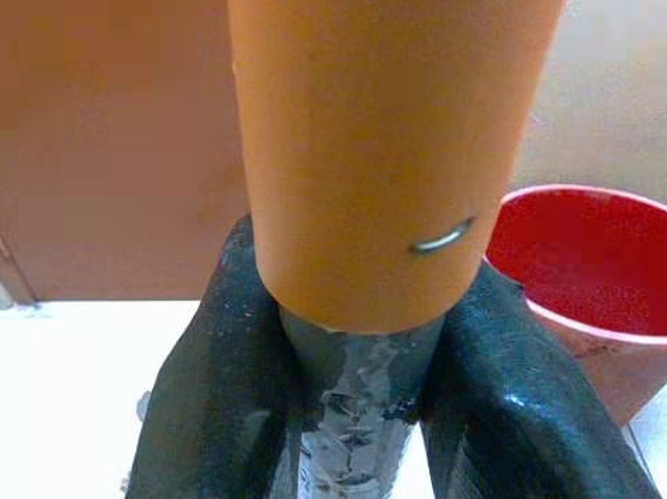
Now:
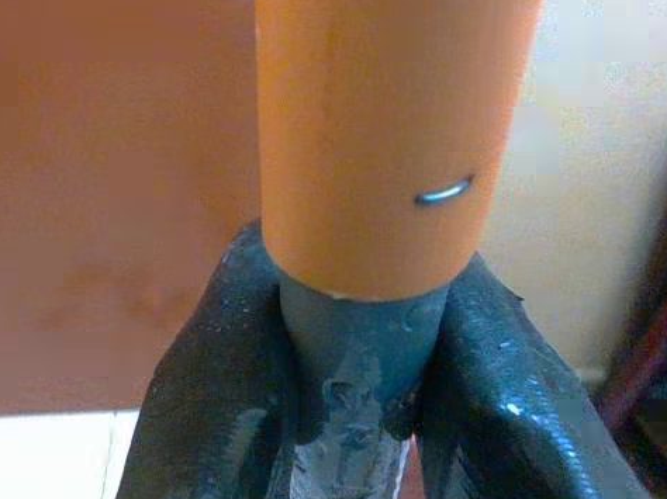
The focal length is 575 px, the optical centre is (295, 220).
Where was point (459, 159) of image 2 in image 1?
moved
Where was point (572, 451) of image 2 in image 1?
on the gripper
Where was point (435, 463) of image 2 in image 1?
on the gripper
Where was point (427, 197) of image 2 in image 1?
moved
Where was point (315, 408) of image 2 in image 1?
on the gripper
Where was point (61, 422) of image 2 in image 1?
hidden
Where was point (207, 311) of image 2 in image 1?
on the gripper
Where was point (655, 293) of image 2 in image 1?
out of view
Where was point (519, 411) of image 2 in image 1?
on the gripper
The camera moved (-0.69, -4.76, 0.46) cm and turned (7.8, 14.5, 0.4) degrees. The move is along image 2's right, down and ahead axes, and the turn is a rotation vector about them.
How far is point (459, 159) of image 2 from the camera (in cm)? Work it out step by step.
In image 1: it moved, so can't triangulate
Depth by eye ≈ 5.5 cm
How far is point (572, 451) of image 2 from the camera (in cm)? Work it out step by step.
In image 1: it moves with the camera, so can't triangulate
Depth by eye ≈ 5.6 cm
